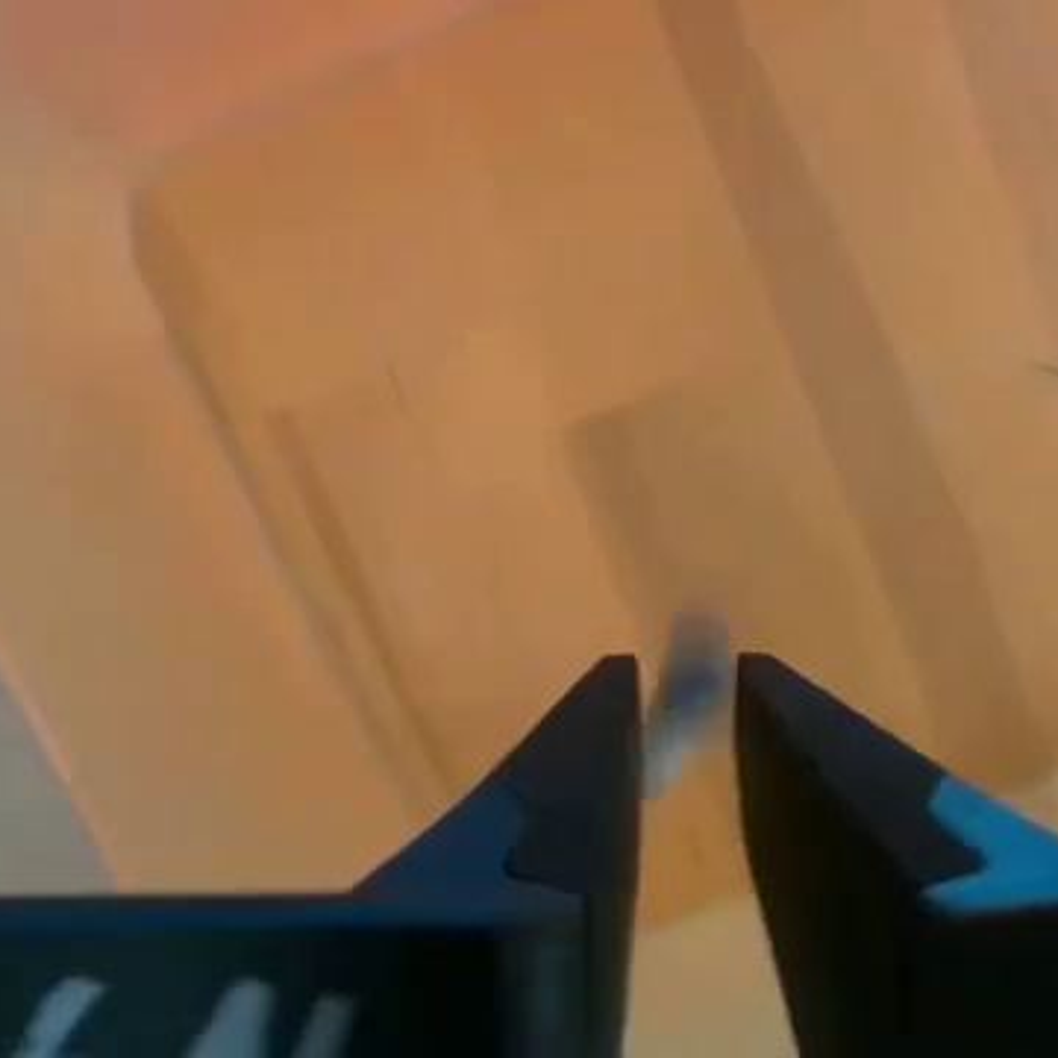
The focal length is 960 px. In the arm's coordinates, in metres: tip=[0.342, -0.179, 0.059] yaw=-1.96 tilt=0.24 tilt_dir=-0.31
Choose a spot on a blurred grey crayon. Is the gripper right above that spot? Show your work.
Blurred grey crayon: pixel (683, 692)
Spot straight below the gripper: (673, 589)
Gap right in the picture ≈ 0.003 m
Gap up in the picture ≈ -0.019 m
Picture right, in the arm's axes = (cos(yaw), sin(yaw)) = (cos(-1.96), sin(-1.96)) = (-0.379, -0.925)
Picture up, in the arm's axes = (-sin(yaw), cos(yaw)) = (0.925, -0.379)
Move = gap right × picture right + gap up × picture up = 0.003 × (-0.379, -0.925) + (-0.019) × (0.925, -0.379) = (-0.019, 0.004) m
New position = tip + move = (0.342, -0.179) + (-0.019, 0.004) = (0.323, -0.175) m
Length of the move = √((-0.019)² + 0.004²) = 0.019 m
Lined up (within 0.02 m)? 0.019 < 0.02, so yes
